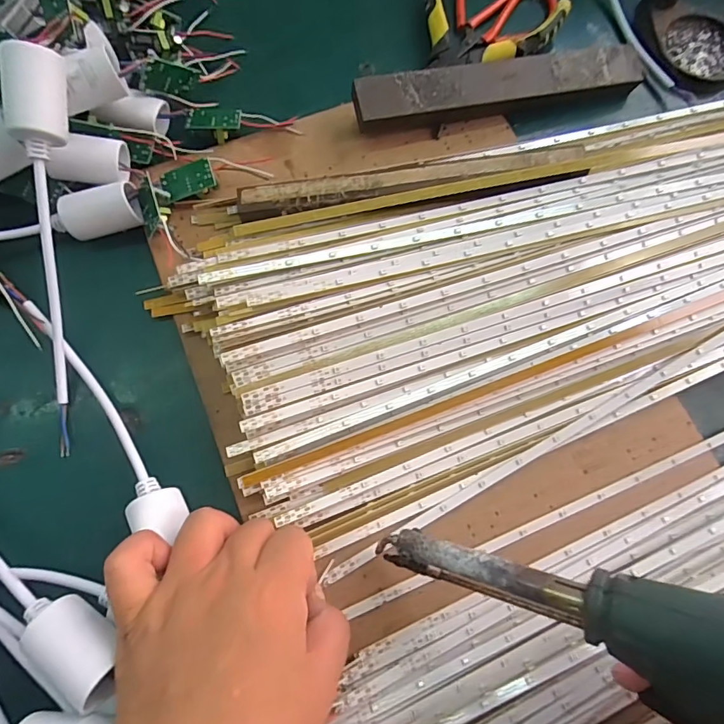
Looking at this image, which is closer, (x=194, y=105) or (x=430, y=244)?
(x=430, y=244)

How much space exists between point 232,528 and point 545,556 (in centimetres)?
17.1

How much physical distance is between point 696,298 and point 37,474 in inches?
15.59

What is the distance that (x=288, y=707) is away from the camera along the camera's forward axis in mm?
180

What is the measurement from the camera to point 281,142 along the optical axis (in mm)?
325

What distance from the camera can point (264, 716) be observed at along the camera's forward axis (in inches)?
6.81

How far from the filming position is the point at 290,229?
0.29m

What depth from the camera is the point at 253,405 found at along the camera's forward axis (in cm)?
24.4

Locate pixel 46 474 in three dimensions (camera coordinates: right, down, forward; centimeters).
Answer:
(-17.8, 6.3, 26.1)

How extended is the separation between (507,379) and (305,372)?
114 millimetres

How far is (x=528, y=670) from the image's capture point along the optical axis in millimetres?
233

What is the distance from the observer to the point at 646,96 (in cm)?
34.9

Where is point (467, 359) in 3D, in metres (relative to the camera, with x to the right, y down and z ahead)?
(0.060, -0.002, 0.265)

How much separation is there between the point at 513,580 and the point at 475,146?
28.0 centimetres

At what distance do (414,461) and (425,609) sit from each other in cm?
7.7

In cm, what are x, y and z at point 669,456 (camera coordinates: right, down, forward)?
(18.1, 5.6, 27.3)

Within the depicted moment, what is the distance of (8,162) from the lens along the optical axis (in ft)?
0.88

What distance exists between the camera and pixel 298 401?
0.816 ft

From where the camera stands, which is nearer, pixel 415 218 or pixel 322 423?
pixel 322 423

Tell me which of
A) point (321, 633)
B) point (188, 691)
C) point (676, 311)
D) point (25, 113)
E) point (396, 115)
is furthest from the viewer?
point (396, 115)

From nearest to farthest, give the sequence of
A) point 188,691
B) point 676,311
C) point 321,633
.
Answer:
point 188,691 < point 321,633 < point 676,311

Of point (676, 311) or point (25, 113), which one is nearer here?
point (25, 113)

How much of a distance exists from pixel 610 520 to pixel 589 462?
0.108ft
